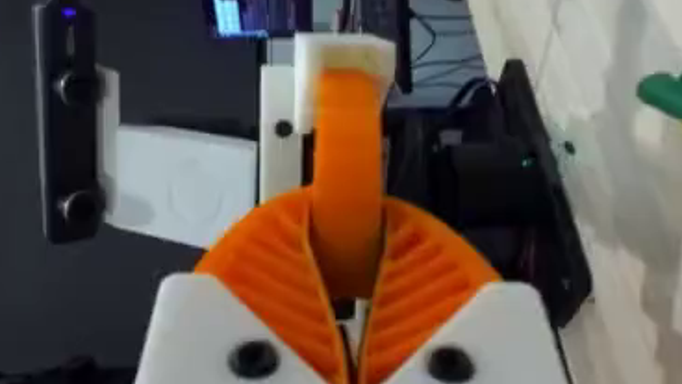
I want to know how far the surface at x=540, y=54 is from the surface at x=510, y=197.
Around 10.9 centimetres
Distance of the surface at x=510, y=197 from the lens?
Around 46.1 centimetres
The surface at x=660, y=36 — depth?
Around 33.3 centimetres
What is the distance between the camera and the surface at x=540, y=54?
Around 48.6 centimetres
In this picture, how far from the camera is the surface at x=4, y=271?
Around 247.8 centimetres
